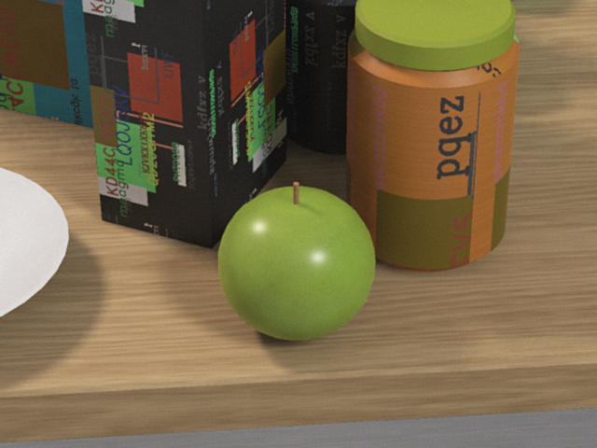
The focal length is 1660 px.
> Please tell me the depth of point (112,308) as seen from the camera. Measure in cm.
Its depth is about 76.6 centimetres.
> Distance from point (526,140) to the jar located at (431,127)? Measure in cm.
Approximately 16.1 centimetres.
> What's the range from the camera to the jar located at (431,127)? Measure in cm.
Depth: 73.6 centimetres.
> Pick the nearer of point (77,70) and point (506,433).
That's point (77,70).
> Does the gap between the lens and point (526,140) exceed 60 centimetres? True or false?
True.
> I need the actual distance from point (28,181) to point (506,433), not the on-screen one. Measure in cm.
Roughly 90.3 centimetres.
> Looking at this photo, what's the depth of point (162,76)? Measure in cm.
Somewhere near 75.8 centimetres.
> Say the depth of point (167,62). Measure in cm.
Maybe 75.3 centimetres.
